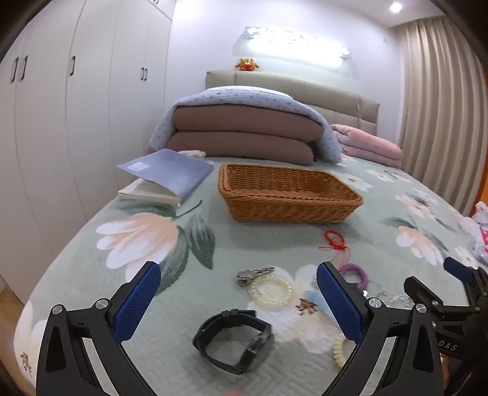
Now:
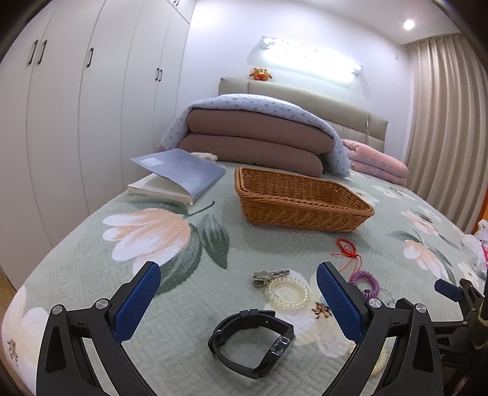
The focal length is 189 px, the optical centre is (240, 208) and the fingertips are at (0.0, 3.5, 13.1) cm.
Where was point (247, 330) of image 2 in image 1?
[231, 328]
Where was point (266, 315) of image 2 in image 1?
[246, 315]
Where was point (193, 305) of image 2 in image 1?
[180, 306]
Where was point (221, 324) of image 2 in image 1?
[205, 324]
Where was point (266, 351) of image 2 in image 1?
[244, 349]
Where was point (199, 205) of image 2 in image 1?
[186, 205]
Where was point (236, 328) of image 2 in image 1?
[220, 327]
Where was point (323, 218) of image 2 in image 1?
[310, 211]
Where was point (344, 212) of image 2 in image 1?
[330, 204]
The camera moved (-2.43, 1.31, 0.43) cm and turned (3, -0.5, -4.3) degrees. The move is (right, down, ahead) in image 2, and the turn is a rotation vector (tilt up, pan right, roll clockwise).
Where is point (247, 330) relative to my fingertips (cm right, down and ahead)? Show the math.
Match in image 1: (231, 328)
Lens distortion: too large to triangulate
Depth ≈ 15.6 cm
Right of the camera ≈ 0.7 cm
Down from the camera ≈ 11.8 cm
Offset = (right, down, depth) - fingertips = (0.7, 11.8, 15.6) - (0.0, 3.5, 13.1) = (0.7, 8.3, 2.5) cm
Between the fingers? no
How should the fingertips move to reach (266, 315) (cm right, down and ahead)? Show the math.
Match in image 1: (246, 315)
Lens distortion: too large to triangulate
Depth ≈ 14.7 cm
Right of the camera ≈ 2.4 cm
Down from the camera ≈ 9.5 cm
Offset = (right, down, depth) - fingertips = (2.4, 9.5, 14.7) - (0.0, 3.5, 13.1) = (2.4, 6.0, 1.6) cm
Between the fingers? no
